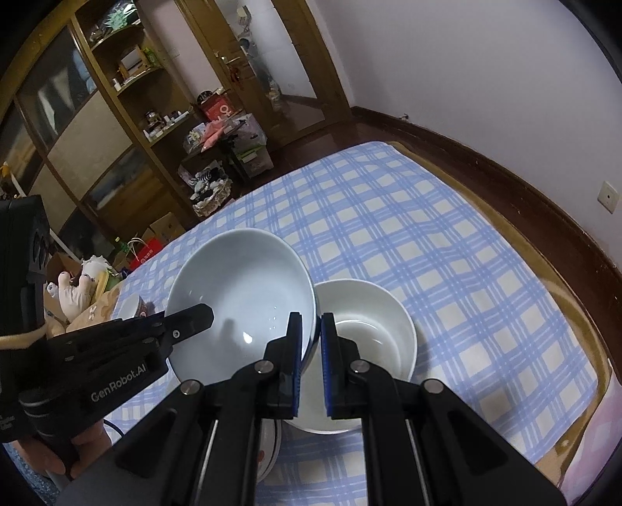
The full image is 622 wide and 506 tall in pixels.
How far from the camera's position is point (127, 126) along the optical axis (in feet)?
3.084

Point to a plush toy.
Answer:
[76,290]

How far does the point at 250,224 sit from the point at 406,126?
55.86 inches

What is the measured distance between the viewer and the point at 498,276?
9.13 inches

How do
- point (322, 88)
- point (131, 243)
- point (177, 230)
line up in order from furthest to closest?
point (322, 88)
point (177, 230)
point (131, 243)

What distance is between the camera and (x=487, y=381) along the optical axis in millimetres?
166

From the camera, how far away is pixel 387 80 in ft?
3.969

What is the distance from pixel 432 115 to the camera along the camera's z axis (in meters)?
1.063

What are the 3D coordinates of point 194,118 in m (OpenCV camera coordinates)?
(-0.771, -0.935, 1.269)

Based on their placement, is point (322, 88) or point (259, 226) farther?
point (322, 88)

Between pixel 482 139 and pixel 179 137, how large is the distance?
178.2cm

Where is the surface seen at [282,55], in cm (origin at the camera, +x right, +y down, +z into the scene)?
(-23.2, -167.6, 145.0)

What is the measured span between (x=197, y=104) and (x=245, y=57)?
536 mm

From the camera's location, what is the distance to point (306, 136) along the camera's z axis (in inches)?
78.14

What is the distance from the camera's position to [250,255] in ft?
0.530

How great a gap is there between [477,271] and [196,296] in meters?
0.309

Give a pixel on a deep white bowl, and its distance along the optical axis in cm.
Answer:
(369, 343), 24.5 cm

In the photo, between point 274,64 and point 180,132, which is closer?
point 180,132

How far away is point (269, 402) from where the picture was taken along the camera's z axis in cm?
6.5
